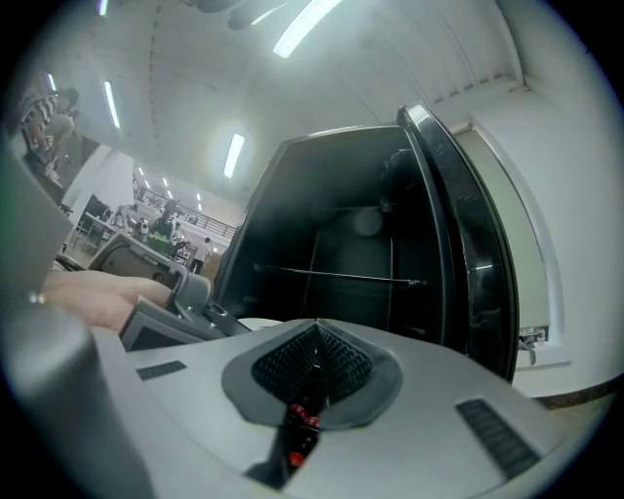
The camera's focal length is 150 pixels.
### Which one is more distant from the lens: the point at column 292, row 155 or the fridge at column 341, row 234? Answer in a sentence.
Between the point at column 292, row 155 and the fridge at column 341, row 234, the more distant from the lens is the fridge at column 341, row 234.

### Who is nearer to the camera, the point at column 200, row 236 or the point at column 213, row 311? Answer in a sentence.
Out of the point at column 200, row 236 and the point at column 213, row 311, closest to the camera is the point at column 213, row 311.

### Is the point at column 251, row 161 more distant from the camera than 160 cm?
Yes

